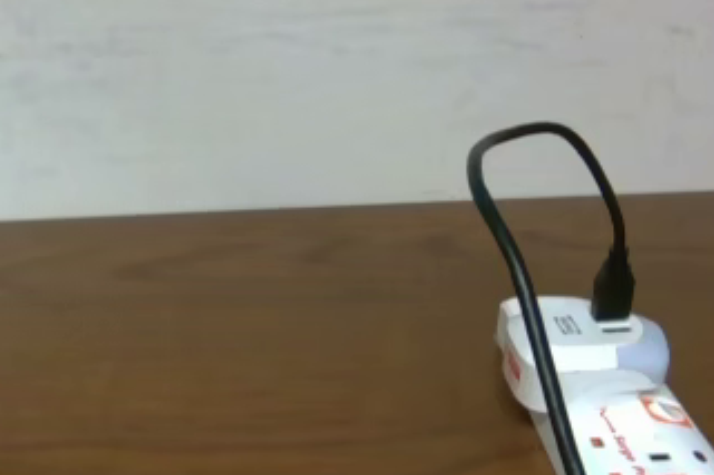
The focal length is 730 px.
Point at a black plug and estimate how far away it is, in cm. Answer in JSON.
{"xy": [614, 291], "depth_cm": 33.0}
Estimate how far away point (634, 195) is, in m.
0.599
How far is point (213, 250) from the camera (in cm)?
56.2
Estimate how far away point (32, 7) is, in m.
0.546
